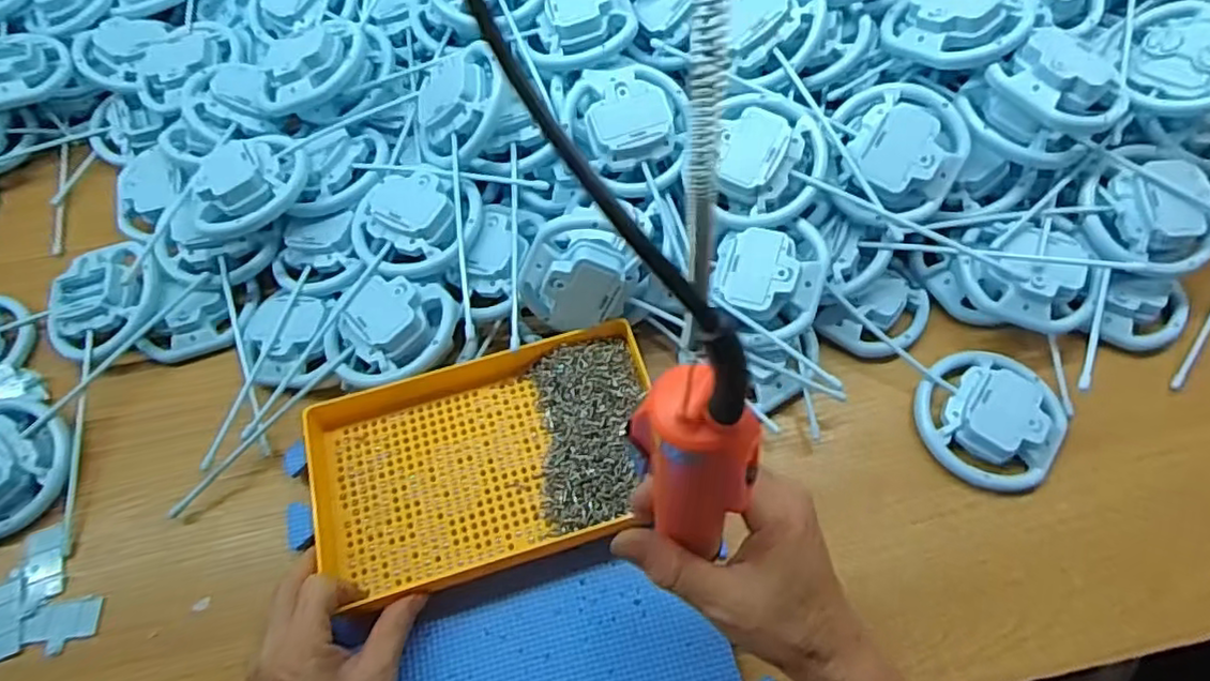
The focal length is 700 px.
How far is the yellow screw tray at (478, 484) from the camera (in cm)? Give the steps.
Edges: (308, 480), (649, 382)
Physical size ~ 25.0 cm
Apparent size = sqrt((649 - 308)**2 + (480 - 382)**2) = 355 px
Depth = focal length * physical size / apparent size = 700 * 25.0 / 355 = 49.3 cm
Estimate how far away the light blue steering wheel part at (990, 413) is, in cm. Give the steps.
Edges: (913, 420), (1069, 420)
Physical size ~ 11.2 cm
Apparent size = 1069 - 913 = 156 px
Depth = focal length * physical size / apparent size = 700 * 11.2 / 156 = 50.3 cm
